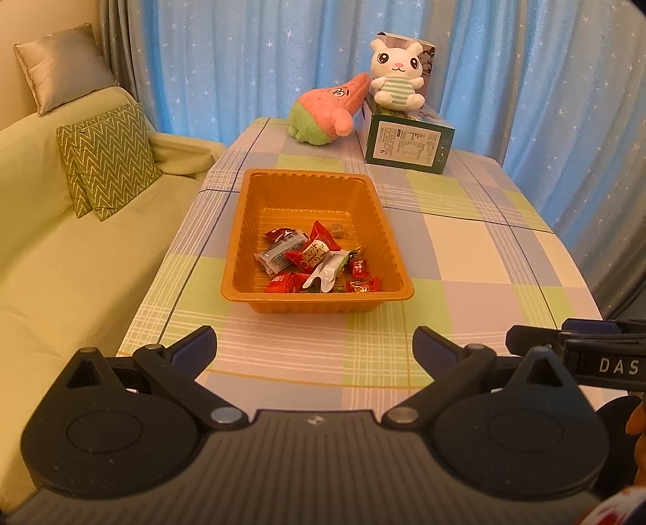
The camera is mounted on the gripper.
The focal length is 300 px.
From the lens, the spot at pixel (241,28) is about 0.869 meters away.
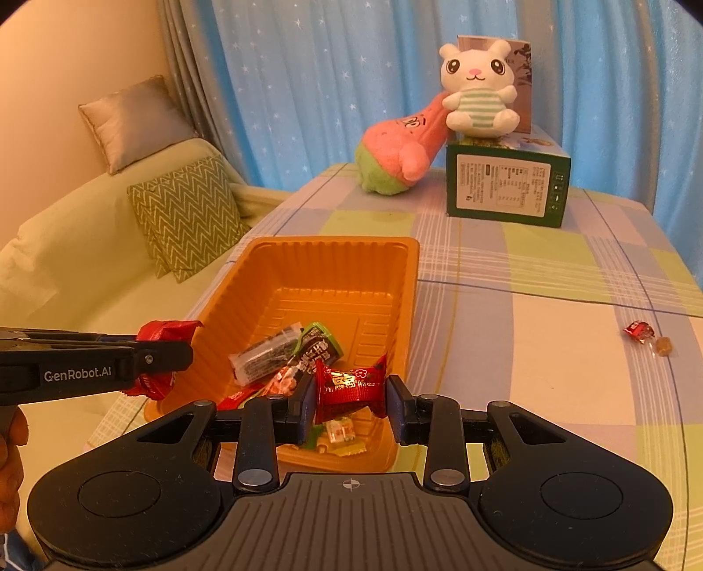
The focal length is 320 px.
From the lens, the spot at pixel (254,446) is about 0.068 meters away.
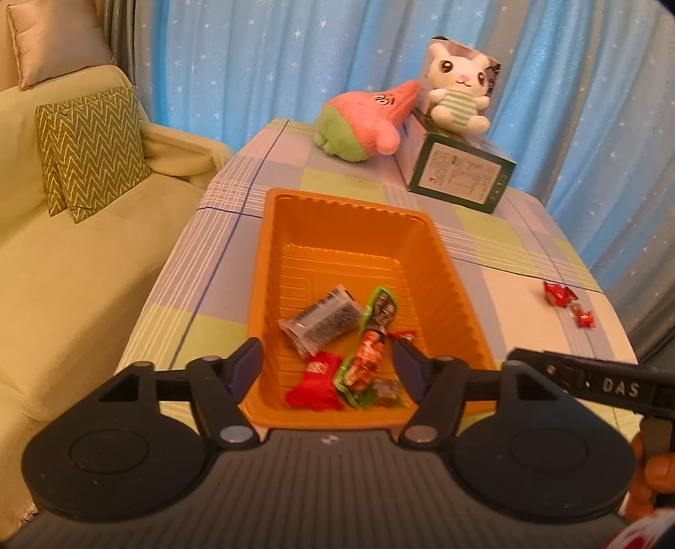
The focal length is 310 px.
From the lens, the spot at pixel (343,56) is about 0.766 meters away.
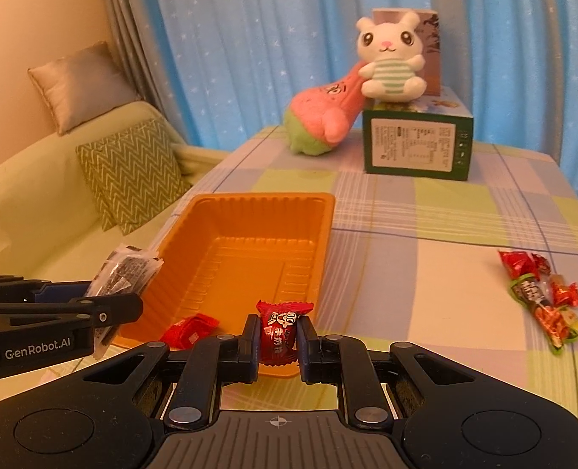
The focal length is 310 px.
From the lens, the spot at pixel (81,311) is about 0.135 meters away.
